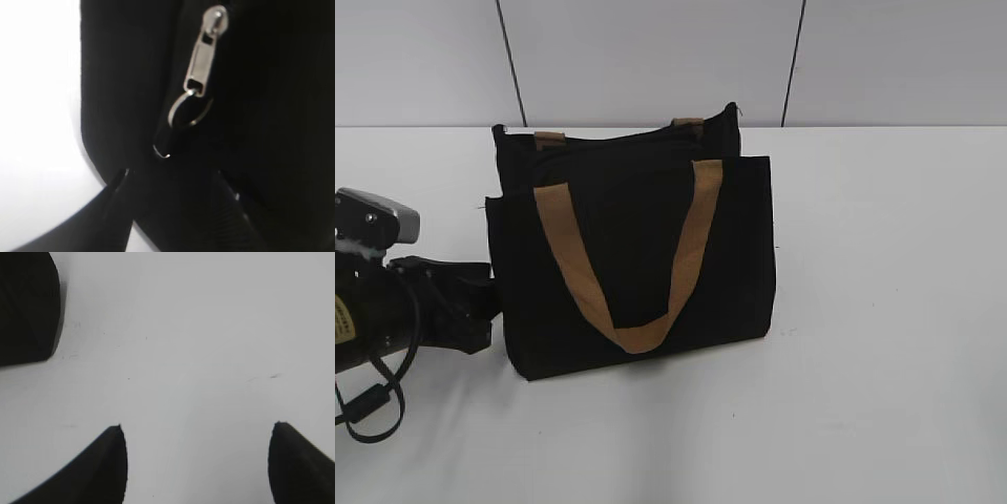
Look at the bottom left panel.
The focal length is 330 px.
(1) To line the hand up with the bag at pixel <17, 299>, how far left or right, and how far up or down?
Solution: 18.7 centimetres left / 0.6 centimetres up.
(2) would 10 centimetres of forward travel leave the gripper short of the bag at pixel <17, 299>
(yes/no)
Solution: Yes.
